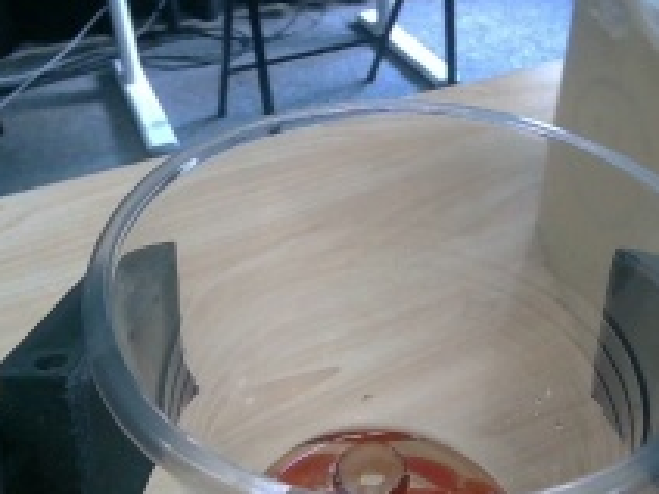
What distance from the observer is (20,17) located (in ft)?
6.02

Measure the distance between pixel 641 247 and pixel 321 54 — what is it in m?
1.87

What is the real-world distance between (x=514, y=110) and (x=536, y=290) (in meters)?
0.35

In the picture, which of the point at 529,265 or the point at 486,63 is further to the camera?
the point at 486,63

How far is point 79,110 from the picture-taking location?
169.7cm

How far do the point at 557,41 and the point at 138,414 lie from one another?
208.9 centimetres

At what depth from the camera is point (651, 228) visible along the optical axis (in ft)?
0.31

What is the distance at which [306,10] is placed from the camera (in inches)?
82.76

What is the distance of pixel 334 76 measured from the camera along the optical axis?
1.79 metres

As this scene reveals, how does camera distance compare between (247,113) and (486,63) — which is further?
(486,63)

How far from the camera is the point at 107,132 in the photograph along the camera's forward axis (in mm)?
1616

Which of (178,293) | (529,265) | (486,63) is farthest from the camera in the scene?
(486,63)

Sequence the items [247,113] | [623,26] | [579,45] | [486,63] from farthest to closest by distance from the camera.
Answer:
[486,63] > [247,113] > [579,45] > [623,26]

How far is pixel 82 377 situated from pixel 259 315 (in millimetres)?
56

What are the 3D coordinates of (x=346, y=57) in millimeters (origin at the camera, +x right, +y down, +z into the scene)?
(47, -522, 1875)

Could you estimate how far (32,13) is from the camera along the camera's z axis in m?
1.84

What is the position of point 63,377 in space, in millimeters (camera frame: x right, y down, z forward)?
(-27, 14, 69)

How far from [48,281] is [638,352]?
11.52 inches

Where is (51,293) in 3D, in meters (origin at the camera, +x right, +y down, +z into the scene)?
(-0.132, 0.022, 0.317)

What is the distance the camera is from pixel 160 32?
2.01 m

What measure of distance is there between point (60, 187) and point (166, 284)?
0.32 meters

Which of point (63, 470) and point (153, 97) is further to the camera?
point (153, 97)

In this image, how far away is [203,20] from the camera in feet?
6.75
